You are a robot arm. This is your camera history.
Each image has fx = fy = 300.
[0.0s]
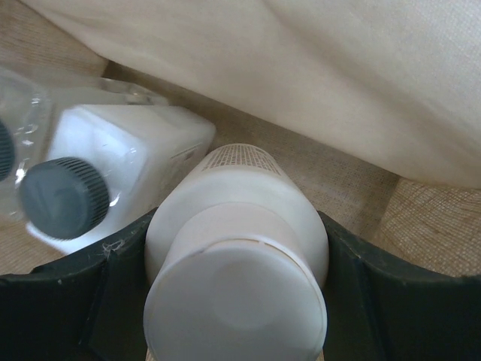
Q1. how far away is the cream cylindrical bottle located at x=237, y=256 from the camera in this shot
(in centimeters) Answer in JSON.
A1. {"value_cm": 7.2}

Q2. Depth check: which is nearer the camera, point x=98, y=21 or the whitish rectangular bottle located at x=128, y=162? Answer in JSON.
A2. {"value": "whitish rectangular bottle located at x=128, y=162"}

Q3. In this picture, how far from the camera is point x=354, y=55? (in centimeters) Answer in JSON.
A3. {"value_cm": 12.4}

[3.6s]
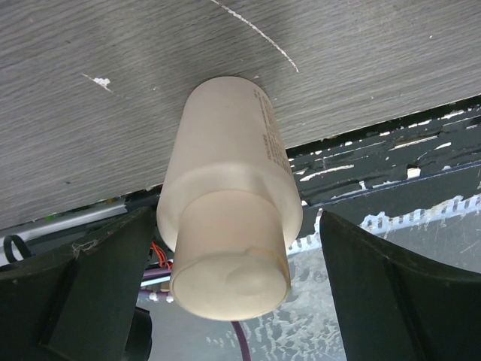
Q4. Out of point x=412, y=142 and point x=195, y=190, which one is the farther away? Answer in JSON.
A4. {"value": "point x=412, y=142"}

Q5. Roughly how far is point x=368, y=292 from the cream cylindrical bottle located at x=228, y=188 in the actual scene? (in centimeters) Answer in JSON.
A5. {"value_cm": 6.2}

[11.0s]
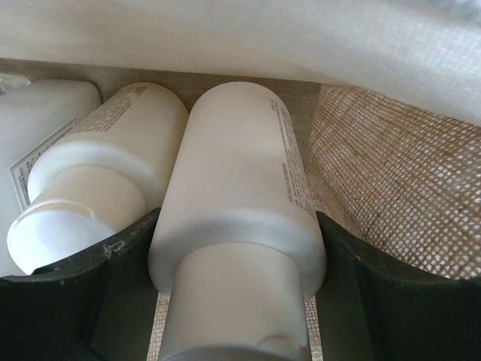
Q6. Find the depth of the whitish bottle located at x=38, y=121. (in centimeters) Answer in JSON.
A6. {"value_cm": 15.5}

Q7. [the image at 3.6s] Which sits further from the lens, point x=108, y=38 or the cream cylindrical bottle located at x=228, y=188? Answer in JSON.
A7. {"value": "point x=108, y=38"}

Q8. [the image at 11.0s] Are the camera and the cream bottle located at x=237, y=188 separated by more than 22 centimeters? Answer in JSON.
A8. {"value": false}

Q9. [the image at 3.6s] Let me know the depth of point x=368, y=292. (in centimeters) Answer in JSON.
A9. {"value_cm": 9.5}

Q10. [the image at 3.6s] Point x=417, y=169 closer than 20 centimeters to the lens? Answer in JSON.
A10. {"value": false}

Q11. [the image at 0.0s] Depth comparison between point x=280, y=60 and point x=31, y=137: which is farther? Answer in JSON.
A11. {"value": "point x=280, y=60"}

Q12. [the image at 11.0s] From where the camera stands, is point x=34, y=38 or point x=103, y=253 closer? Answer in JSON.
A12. {"value": "point x=103, y=253"}

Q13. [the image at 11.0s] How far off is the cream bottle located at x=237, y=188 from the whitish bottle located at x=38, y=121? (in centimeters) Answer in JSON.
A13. {"value_cm": 12.4}

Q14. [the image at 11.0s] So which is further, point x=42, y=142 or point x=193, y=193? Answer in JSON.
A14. {"value": "point x=42, y=142"}

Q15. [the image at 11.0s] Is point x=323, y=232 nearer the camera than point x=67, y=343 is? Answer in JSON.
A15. {"value": false}

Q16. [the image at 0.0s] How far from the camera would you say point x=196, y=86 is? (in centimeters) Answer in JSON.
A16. {"value_cm": 23.3}

